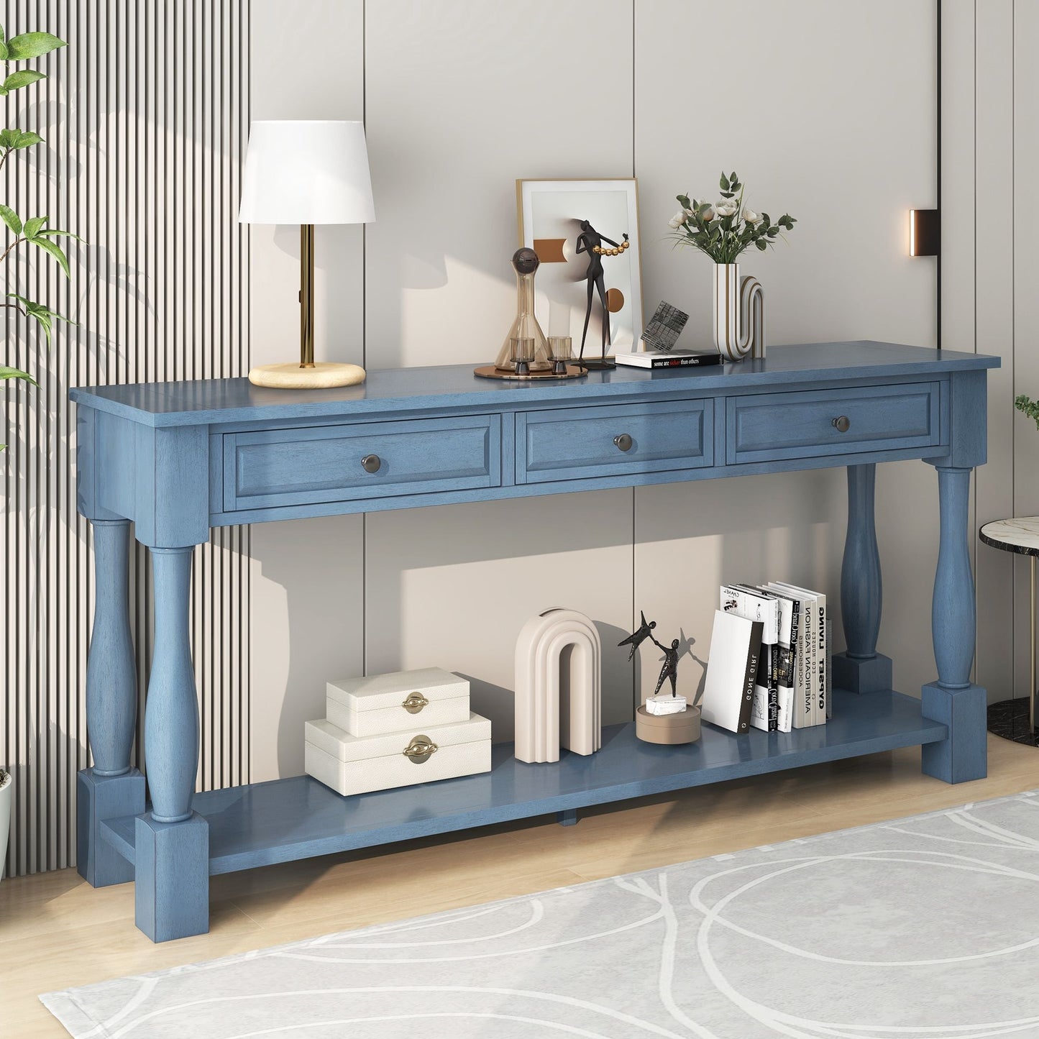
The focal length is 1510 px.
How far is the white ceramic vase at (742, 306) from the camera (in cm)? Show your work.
Edge pixels: (736, 263), (739, 360)
Actual span: about 20.7 cm
Span in the image = sqrt((739 - 736)^2 + (360 - 263)^2) = 97 px
Depth = focal length * actual span / span in the image = 1510 * 20.7 / 97 = 322.2 cm
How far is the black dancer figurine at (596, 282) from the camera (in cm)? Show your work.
Edge pixels: (601, 234), (586, 369)
Actual span: about 28.8 cm
Span in the image = sqrt((601 - 586)^2 + (369 - 234)^2) = 136 px
Depth = focal length * actual span / span in the image = 1510 * 28.8 / 136 = 319.8 cm
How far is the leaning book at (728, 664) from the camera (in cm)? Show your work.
Edge pixels: (739, 616), (723, 728)
Actual span: about 25.2 cm
Span in the image = sqrt((739 - 723)^2 + (728 - 616)^2) = 113 px
Depth = focal length * actual span / span in the image = 1510 * 25.2 / 113 = 336.7 cm
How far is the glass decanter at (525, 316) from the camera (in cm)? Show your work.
Edge pixels: (520, 247), (512, 370)
Actual span: about 24.1 cm
Span in the image = sqrt((520 - 512)^2 + (370 - 247)^2) = 123 px
Depth = focal length * actual span / span in the image = 1510 * 24.1 / 123 = 295.9 cm
